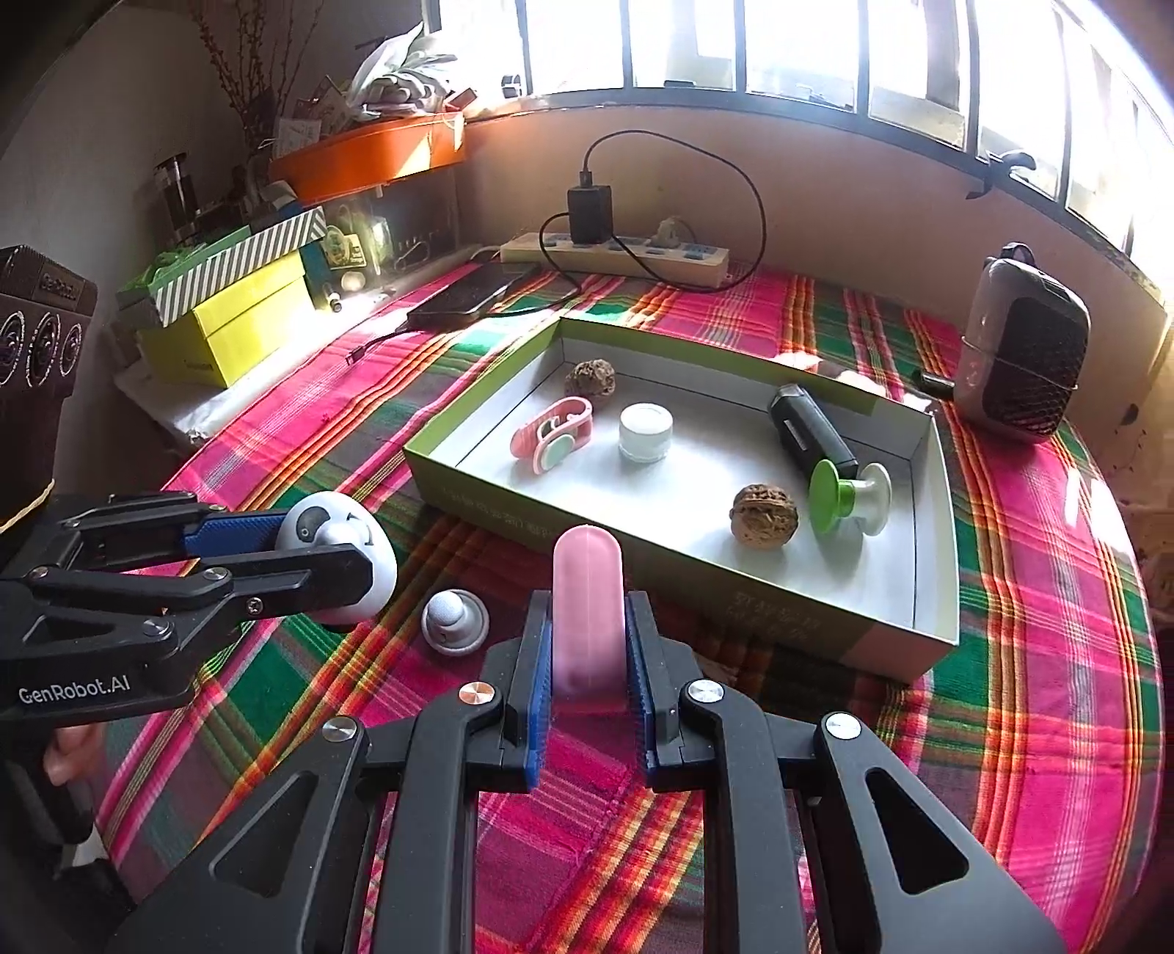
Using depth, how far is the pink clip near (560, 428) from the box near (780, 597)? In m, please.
0.132
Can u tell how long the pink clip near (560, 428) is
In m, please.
0.045
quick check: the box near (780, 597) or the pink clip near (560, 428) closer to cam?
box
